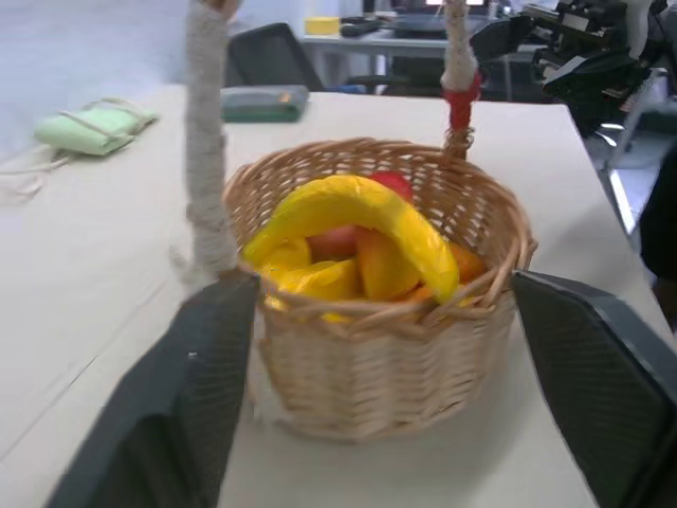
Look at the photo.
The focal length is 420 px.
Range to the spot at pixel (75, 374)? In centimeters, please. Number only. 28.1
Is the spot at pixel (33, 191) nearer to the point the photo was taken from than the spot at pixel (302, 381)? Yes or no? No.
What's the depth to the spot at pixel (365, 349)? In centimeters, please. Number only. 18.4
Say the depth of the spot at pixel (6, 399). In centimeters, please. Number only. 26.6
I'm checking: the spot at pixel (614, 323) further than 2.8 cm from the camera? Yes or no? Yes.
distance from the spot at pixel (614, 323) to the spot at pixel (33, 191)? In centimeters, please. Number only. 60.5
